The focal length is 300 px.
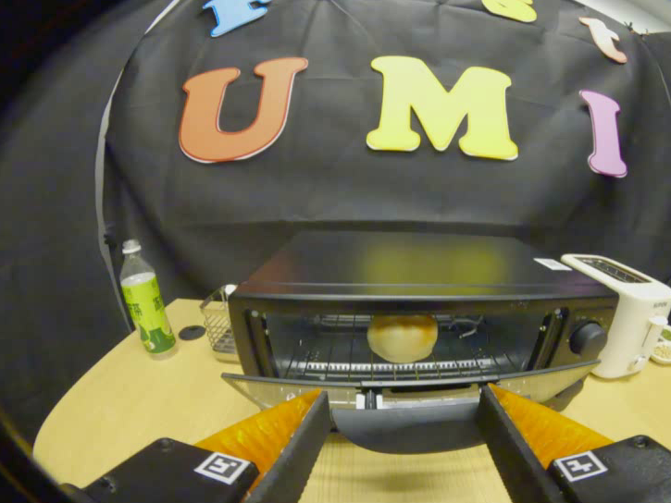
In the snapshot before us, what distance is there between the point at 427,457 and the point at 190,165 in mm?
748

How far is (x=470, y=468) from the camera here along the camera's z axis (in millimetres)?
186

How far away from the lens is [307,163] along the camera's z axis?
1.971 ft

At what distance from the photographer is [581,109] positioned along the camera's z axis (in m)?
0.487

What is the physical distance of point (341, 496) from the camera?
17.4 cm

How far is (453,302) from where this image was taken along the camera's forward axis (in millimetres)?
189

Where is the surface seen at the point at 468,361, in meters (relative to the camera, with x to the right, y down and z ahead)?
(0.160, 0.155, 0.316)

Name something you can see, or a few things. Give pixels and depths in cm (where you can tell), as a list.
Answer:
- toaster oven (415,315): 20.1 cm
- bottle (144,300)
- white toaster (630,315): 22.2 cm

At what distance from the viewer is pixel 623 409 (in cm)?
18.7

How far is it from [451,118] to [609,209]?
50.6 centimetres

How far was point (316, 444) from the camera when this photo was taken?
4.22 inches

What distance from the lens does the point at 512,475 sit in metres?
0.061

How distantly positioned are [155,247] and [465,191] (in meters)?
0.751

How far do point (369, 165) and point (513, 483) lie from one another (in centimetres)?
61.5

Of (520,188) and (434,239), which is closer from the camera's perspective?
(434,239)

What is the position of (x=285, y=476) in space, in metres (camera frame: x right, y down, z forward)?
(-0.024, 0.084, 0.070)

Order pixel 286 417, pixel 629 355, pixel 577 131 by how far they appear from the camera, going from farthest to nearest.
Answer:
pixel 577 131, pixel 629 355, pixel 286 417

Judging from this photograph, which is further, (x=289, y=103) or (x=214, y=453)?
(x=289, y=103)
